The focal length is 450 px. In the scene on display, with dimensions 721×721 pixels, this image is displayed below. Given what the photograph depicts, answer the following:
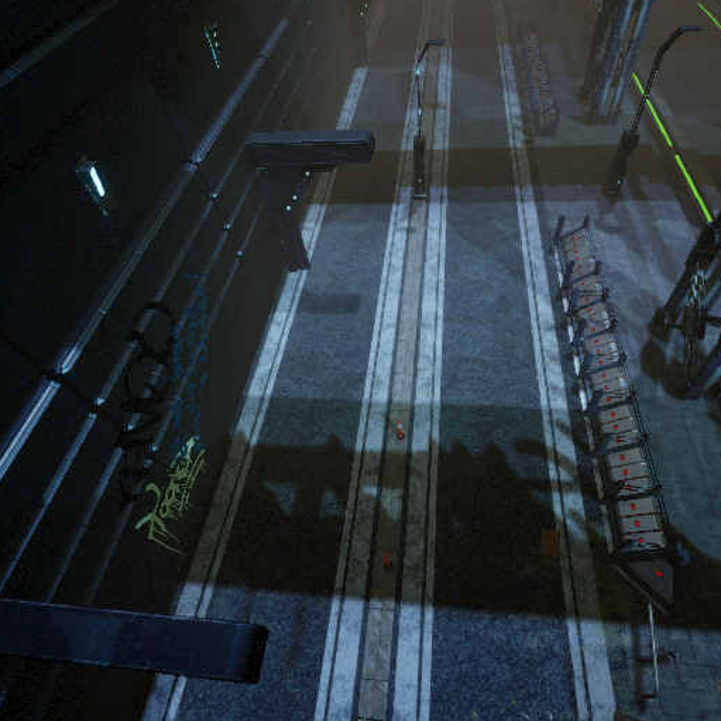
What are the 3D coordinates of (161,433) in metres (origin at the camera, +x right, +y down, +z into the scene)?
(-4.11, 1.53, 9.81)

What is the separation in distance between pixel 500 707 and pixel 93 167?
12238 millimetres

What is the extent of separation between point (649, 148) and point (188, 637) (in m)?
23.4

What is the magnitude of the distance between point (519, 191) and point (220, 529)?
53.8 ft

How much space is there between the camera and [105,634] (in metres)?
5.90

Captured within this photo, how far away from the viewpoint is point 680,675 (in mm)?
8474

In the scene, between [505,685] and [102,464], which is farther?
[505,685]

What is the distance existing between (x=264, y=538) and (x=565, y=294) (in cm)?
1166

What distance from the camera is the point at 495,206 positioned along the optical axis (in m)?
17.7

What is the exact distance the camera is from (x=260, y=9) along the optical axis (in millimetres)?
14167

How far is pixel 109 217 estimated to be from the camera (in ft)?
27.5

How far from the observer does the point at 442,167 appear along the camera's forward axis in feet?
65.0

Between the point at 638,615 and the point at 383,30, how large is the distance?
3543 cm

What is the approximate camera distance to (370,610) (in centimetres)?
998

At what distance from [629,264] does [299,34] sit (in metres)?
15.2

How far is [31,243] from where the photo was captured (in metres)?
6.92

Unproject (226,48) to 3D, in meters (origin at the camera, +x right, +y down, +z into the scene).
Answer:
(-3.53, -8.34, 12.21)

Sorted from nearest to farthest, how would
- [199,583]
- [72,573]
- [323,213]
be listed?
[72,573], [199,583], [323,213]

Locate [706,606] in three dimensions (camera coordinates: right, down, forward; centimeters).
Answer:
(726, 514, 904)

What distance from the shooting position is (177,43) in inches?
398

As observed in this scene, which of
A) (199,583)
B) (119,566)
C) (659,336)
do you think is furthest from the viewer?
(659,336)

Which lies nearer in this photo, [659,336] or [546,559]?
[546,559]

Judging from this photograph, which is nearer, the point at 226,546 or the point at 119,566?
the point at 119,566
